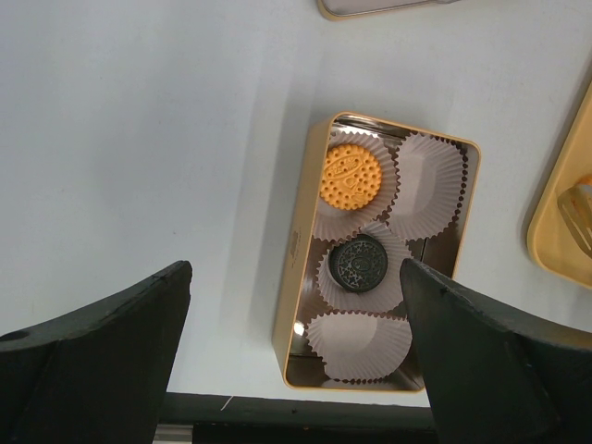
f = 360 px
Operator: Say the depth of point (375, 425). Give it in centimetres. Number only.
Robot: 33
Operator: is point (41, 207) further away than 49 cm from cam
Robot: No
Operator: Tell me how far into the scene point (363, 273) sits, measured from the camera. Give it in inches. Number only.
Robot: 11
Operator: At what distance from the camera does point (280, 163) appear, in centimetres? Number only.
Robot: 27
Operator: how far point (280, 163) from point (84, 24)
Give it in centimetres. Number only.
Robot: 15
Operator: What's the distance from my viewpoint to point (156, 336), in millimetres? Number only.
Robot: 113
